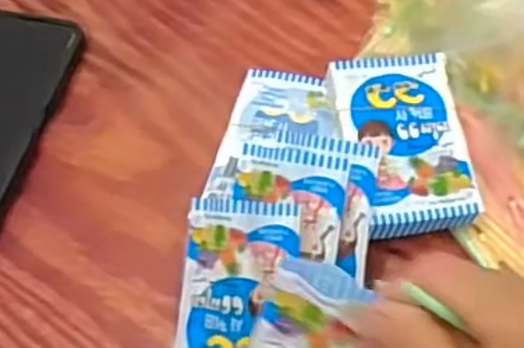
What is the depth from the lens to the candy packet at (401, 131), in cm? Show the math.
Edges: (382, 56), (428, 233)
Physical size parallel to the image plane ≈ 10.4 cm
Size in the image = √((428 − 382)² + (233 − 56)²) = 183 px
Focal length ≈ 780 px
Depth = focal length × physical size / size in the image = 780 × 10.4 / 183 = 44.3 cm
